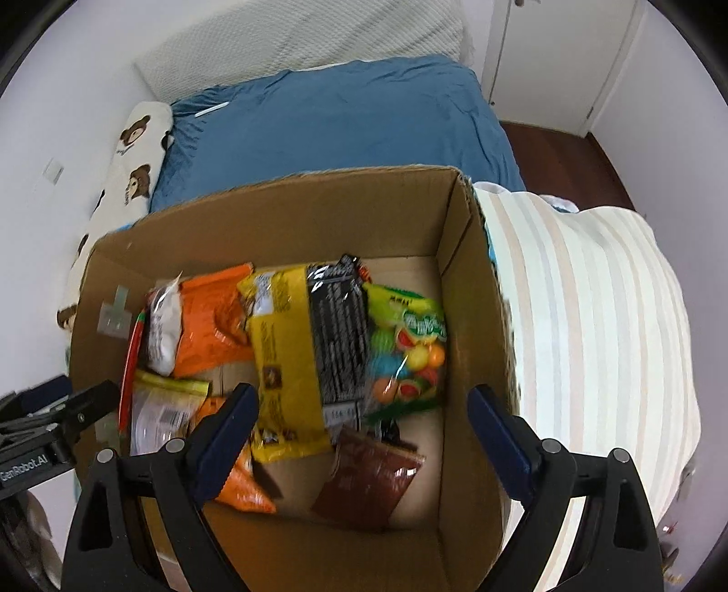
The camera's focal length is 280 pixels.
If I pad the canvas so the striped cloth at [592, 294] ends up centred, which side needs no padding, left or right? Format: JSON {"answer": "left"}
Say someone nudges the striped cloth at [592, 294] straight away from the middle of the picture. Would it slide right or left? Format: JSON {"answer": "right"}
